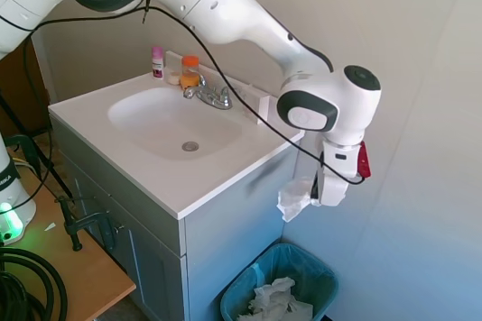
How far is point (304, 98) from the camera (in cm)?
60.4
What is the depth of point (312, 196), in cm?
82.6
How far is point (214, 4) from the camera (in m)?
0.513
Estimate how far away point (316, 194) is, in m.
0.817
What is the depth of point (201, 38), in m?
0.560
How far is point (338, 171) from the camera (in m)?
0.651
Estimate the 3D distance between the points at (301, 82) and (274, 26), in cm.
11.9
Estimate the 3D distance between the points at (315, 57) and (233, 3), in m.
0.236
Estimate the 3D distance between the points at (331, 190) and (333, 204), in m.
0.037
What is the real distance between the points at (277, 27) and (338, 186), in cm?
31.7
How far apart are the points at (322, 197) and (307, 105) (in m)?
0.196
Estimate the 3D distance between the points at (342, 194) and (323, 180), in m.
0.046
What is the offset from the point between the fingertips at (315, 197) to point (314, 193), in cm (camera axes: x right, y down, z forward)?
-0.8, -1.2, -2.6
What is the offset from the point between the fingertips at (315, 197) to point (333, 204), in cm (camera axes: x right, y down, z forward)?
-0.1, -0.6, -14.6
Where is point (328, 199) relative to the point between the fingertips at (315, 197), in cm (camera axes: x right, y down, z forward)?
-1.3, -1.6, -15.2
